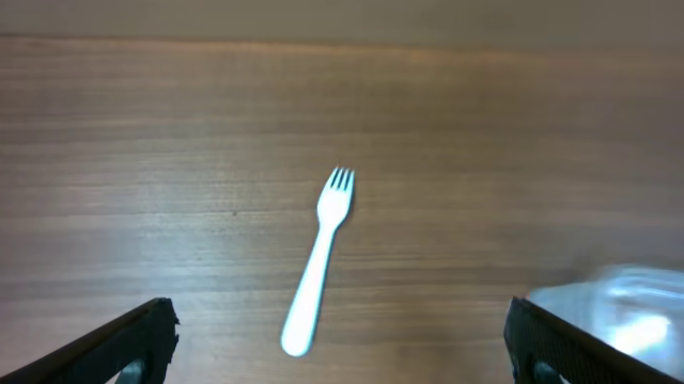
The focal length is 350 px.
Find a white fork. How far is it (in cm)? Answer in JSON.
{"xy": [336, 195], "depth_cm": 30.9}
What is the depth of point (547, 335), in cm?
7.6
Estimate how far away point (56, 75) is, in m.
0.352
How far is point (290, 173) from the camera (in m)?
0.317
